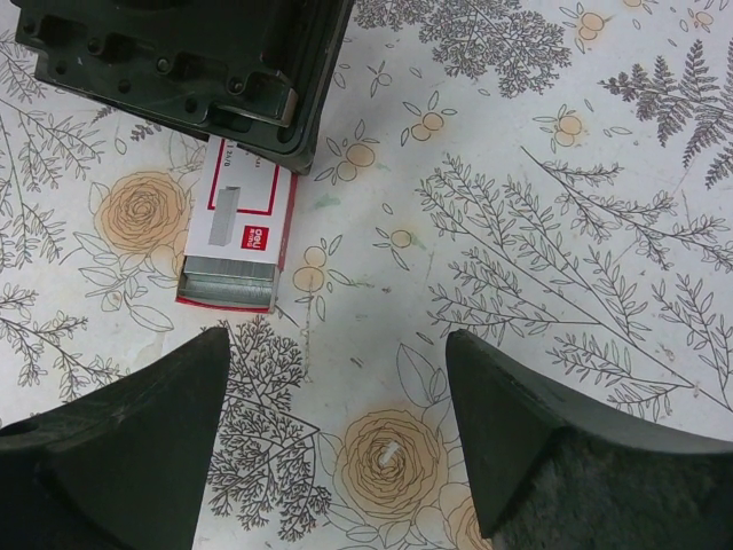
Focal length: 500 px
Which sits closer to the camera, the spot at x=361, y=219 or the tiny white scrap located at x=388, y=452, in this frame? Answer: tiny white scrap located at x=388, y=452
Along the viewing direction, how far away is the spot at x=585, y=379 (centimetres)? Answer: 19.2
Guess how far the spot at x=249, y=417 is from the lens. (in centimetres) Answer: 18.6
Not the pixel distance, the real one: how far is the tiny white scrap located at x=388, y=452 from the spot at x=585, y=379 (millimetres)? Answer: 80
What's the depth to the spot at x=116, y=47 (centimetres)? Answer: 12.4
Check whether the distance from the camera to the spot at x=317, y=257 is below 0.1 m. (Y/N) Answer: N.
